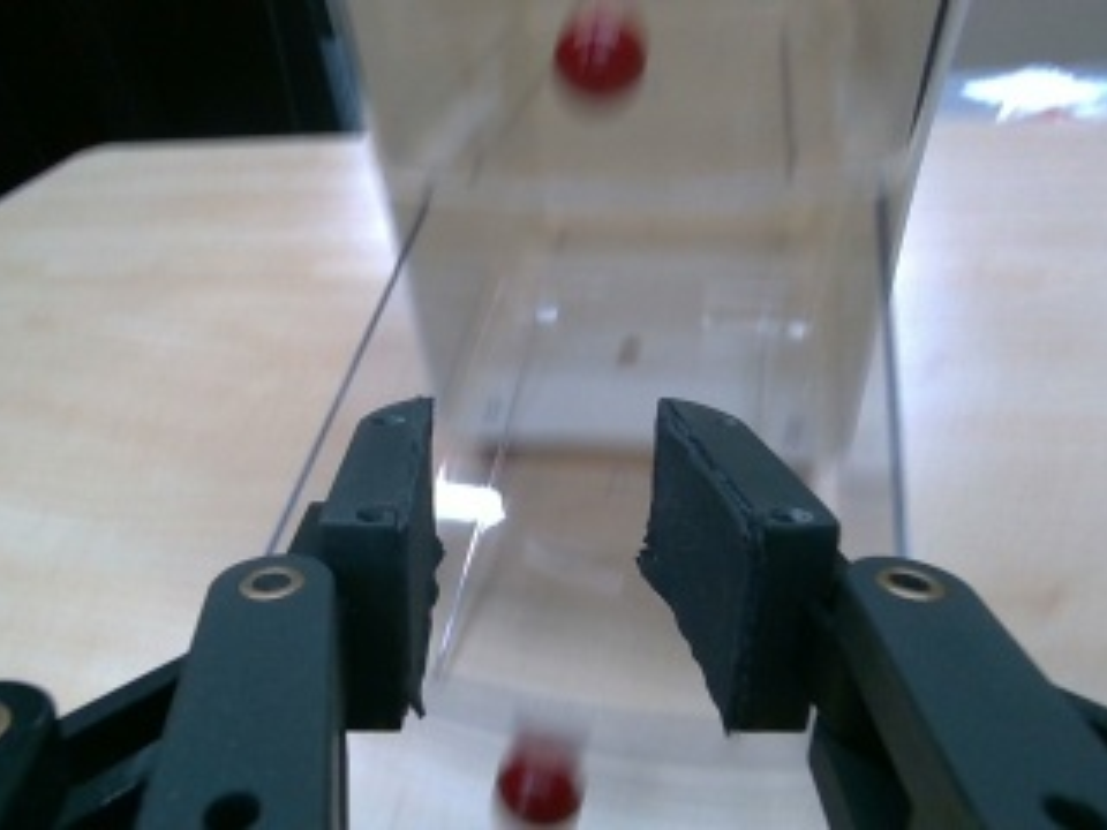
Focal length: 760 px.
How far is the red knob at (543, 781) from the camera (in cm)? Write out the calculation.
Real size: about 1.9 cm
Opposite edges: (496, 781), (579, 781)
Size in the image = 579 - 496 = 83 px
Depth = focal length * real size / size in the image = 760 * 1.9 / 83 = 17.4 cm
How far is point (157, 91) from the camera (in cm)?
149.4
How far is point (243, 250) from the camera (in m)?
0.415
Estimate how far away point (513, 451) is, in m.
0.261
